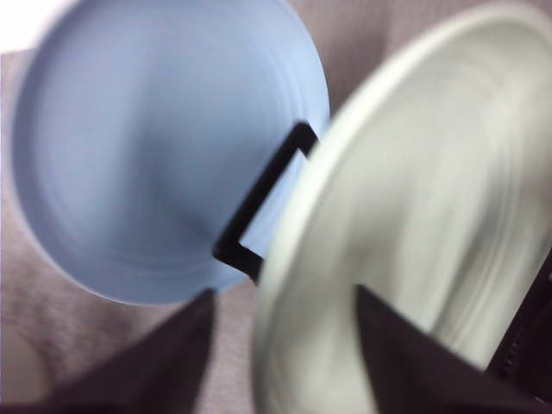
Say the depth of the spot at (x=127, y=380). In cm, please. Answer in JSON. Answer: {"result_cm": 7.4}
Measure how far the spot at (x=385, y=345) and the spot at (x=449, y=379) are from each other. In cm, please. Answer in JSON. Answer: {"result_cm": 2.1}
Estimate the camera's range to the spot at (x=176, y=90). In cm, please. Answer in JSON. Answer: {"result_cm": 23.1}
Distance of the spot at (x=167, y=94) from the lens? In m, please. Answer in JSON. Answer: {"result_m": 0.229}
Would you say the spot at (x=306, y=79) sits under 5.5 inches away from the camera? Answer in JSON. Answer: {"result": false}
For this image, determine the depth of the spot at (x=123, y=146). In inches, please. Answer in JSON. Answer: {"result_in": 8.7}
